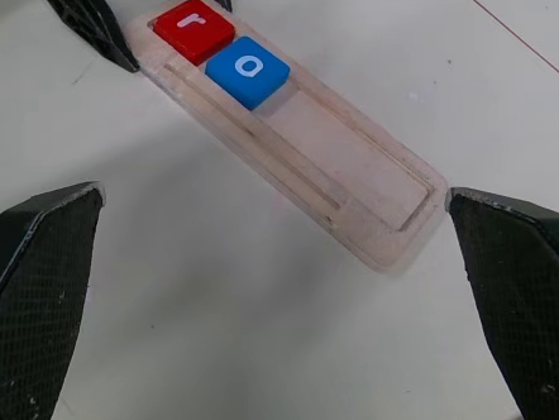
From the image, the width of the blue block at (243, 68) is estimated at 34 mm.
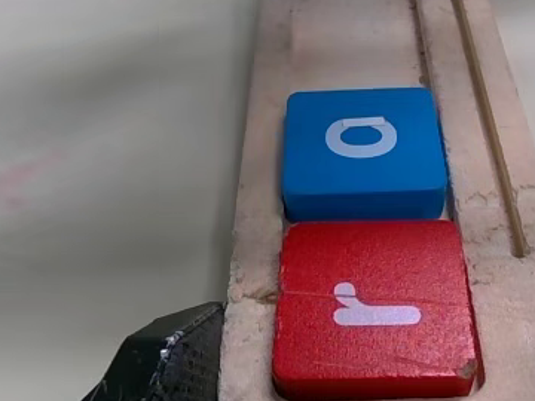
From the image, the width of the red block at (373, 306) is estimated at 30 mm.
